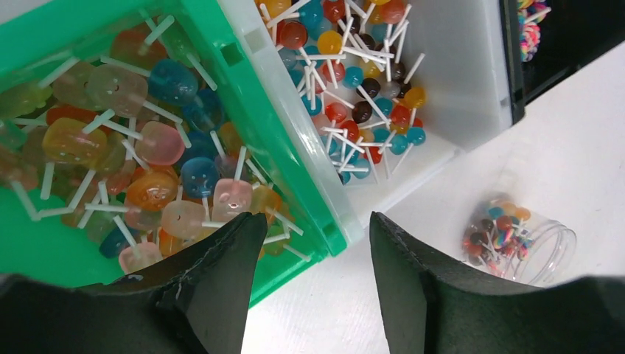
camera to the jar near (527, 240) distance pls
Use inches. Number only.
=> 12.1
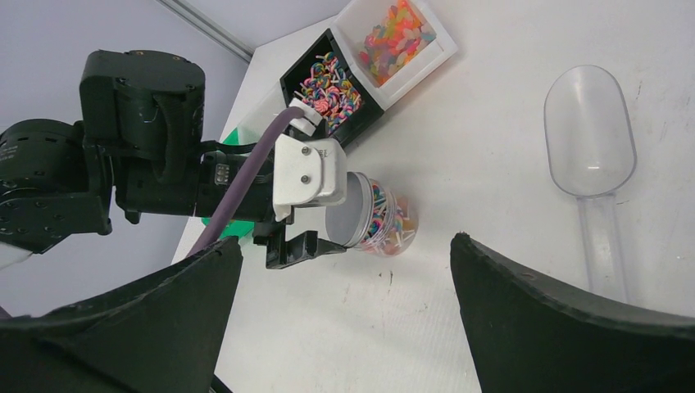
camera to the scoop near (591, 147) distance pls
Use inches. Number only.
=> 11.7
